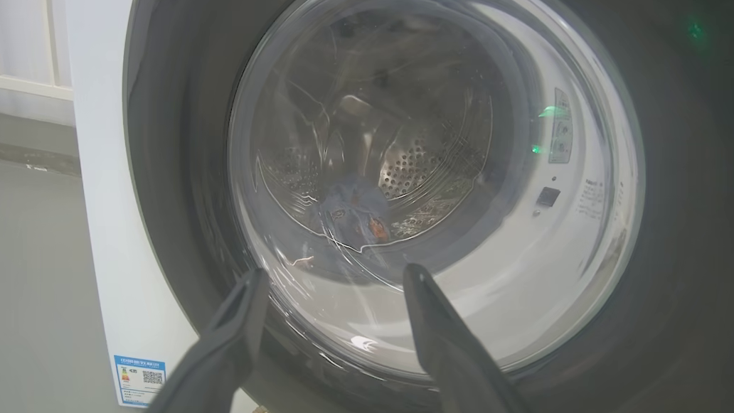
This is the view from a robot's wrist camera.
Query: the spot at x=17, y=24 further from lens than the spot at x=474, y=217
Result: Yes.
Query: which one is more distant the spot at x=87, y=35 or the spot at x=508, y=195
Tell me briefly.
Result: The spot at x=508, y=195 is further away.
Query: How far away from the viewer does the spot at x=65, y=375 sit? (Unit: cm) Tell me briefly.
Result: Its depth is about 49.0 cm.
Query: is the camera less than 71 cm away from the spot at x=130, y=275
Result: Yes.
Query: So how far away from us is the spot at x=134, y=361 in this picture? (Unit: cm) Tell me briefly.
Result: Estimated at 42.8 cm.
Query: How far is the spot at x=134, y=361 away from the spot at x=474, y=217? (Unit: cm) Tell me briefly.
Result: My estimate is 47.4 cm.
